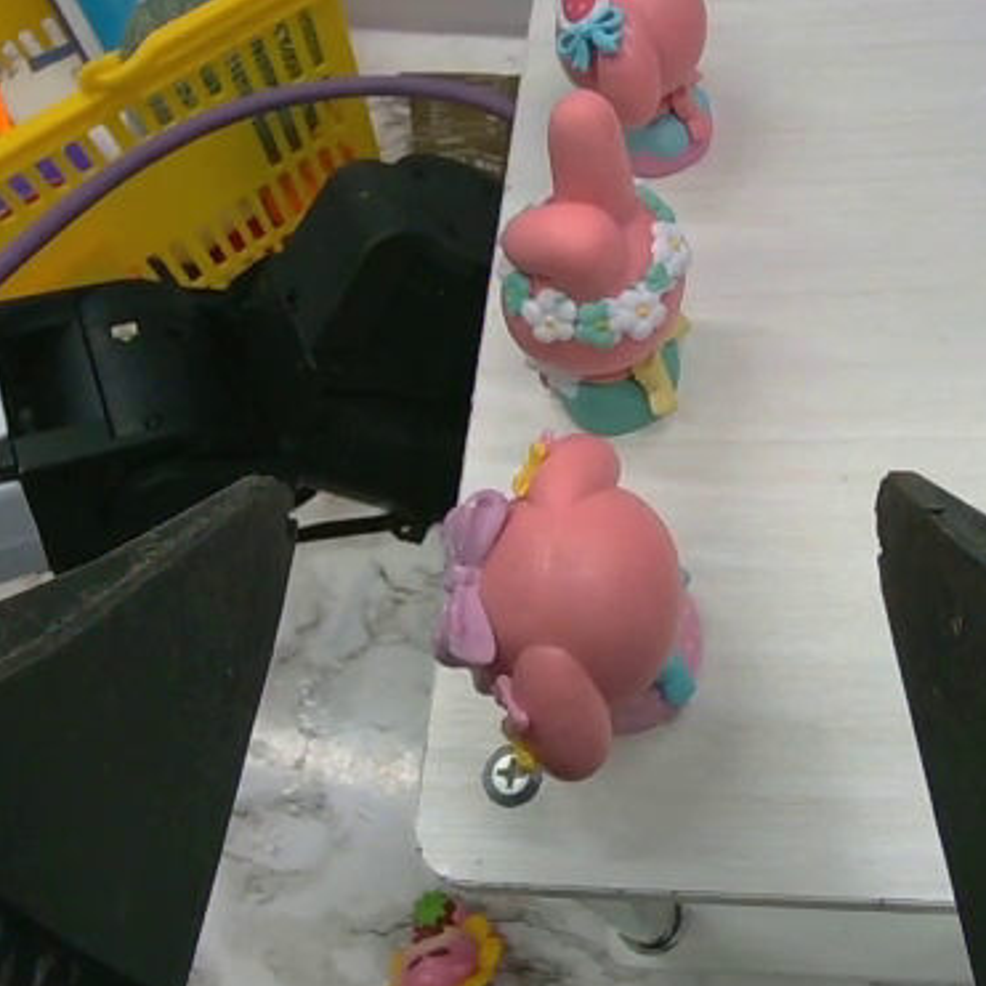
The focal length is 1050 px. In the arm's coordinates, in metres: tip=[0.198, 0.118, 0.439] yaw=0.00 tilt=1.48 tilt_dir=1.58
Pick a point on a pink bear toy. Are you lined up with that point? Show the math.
Pink bear toy: pixel (570, 612)
Going straight down, the gripper lands at: (643, 683)
Gap right in the picture ≈ -0.006 m
Gap up in the picture ≈ -0.005 m (measured in the arm's xy plane; from this camera angle, the point appears above the landing spot)
Picture right, in the arm's axes = (cos(yaw), sin(yaw)) = (cos(0.00), sin(0.00)) = (1.000, 0.000)
Picture up, in the arm's axes = (-sin(yaw), cos(yaw)) = (0.000, 1.000)
Move = gap right × picture right + gap up × picture up = -0.006 × (1.000, 0.000) + (-0.005) × (0.000, 1.000) = (-0.006, -0.005) m
Target = tip + move = (0.198, 0.118) + (-0.006, -0.005) = (0.192, 0.113) m
Length of the move = √((-0.006)² + (-0.005)²) = 0.008 m
Lined up (within 0.02 m)? 0.008 < 0.02, so yes
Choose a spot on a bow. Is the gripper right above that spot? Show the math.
Bow: pixel (593, 38)
Going straight down, the gripper lands at: (643, 683)
Gap right in the picture ≈ -0.002 m
Gap up in the picture ≈ 0.137 m
Picture right, in the arm's axes = (cos(yaw), sin(yaw)) = (cos(0.00), sin(0.00)) = (1.000, 0.000)
Picture up, in the arm's axes = (-sin(yaw), cos(yaw)) = (0.000, 1.000)
Move = gap right × picture right + gap up × picture up = -0.002 × (1.000, 0.000) + 0.137 × (0.000, 1.000) = (-0.002, 0.137) m
Target = tip + move = (0.198, 0.118) + (-0.002, 0.137) = (0.196, 0.255) m
Length of the move = √((-0.002)² + 0.137²) = 0.137 m
Lined up (within 0.02 m)? 0.137 ≥ 0.02, so no
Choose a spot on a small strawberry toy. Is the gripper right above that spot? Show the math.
Small strawberry toy: pixel (450, 958)
Going straight down, the gripper lands at: (643, 683)
Gap right in the picture ≈ -0.120 m
Gap up in the picture ≈ -0.023 m
Picture right, in the arm's axes = (cos(yaw), sin(yaw)) = (cos(0.00), sin(0.00)) = (1.000, 0.000)
Picture up, in the arm's axes = (-sin(yaw), cos(yaw)) = (0.000, 1.000)
Move = gap right × picture right + gap up × picture up = -0.120 × (1.000, 0.000) + (-0.023) × (0.000, 1.000) = (-0.120, -0.023) m
Target = tip + move = (0.198, 0.118) + (-0.120, -0.023) = (0.078, 0.095) m
Length of the move = √((-0.120)² + (-0.023)²) = 0.122 m
Lined up (within 0.02 m)? 0.122 ≥ 0.02, so no
